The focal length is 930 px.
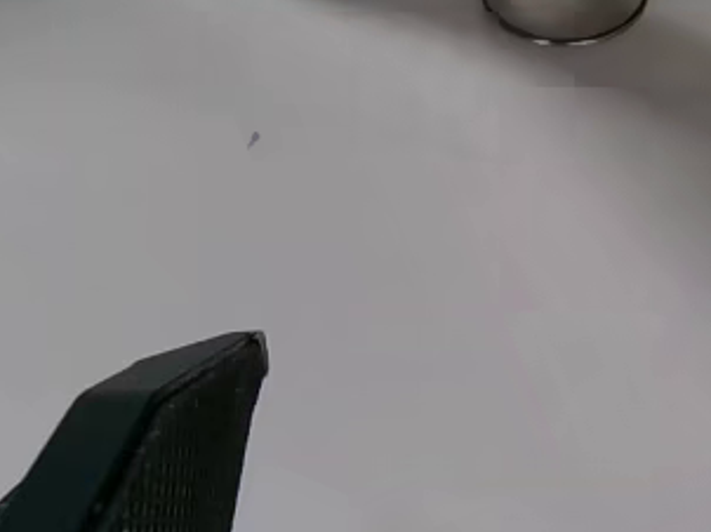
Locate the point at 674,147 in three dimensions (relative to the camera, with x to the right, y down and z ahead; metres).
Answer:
(0.098, -0.037, 0.275)

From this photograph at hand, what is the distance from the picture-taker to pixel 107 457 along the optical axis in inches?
2.86

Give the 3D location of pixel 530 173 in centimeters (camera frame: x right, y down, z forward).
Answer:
(5.3, -2.8, 27.6)

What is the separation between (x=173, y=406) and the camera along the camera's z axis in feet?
0.263

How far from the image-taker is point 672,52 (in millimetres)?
297

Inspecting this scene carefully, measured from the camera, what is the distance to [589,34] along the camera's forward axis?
0.305 m

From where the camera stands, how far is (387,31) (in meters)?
0.317

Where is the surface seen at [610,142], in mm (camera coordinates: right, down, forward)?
(79, -38, 279)

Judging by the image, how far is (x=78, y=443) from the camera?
76 millimetres

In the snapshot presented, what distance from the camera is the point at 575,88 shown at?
0.294 m

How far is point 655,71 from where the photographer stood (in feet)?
0.963

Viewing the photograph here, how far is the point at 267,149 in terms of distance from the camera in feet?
0.962
